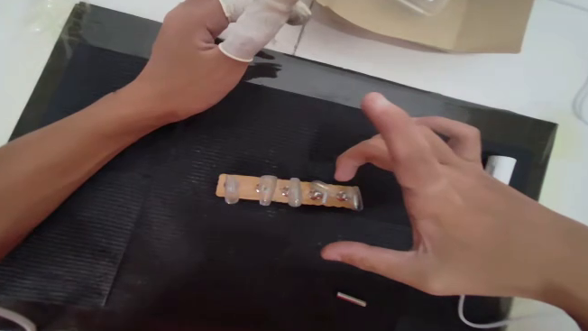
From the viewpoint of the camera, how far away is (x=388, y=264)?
0.166 meters

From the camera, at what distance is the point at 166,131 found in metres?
0.211

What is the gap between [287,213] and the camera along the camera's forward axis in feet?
0.760

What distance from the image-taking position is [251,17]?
0.129 metres

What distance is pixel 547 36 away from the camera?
0.292 m

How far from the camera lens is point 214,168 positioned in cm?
22.0

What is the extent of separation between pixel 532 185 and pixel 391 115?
0.253 metres

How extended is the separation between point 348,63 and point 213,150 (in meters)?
0.156

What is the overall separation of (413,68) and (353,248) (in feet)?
0.700

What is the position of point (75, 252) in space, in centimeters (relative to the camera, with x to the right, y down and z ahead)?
(-15.9, 8.4, 19.2)

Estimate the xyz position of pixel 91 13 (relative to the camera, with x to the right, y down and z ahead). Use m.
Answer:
(-0.160, -0.159, 0.196)

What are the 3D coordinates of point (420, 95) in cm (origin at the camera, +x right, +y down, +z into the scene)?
(11.6, -8.6, 26.9)

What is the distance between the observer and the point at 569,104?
0.302 meters

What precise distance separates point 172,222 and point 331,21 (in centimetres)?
26.1

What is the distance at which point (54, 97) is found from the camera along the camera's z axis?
194mm

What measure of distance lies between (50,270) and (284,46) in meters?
0.294

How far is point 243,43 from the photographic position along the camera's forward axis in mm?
138
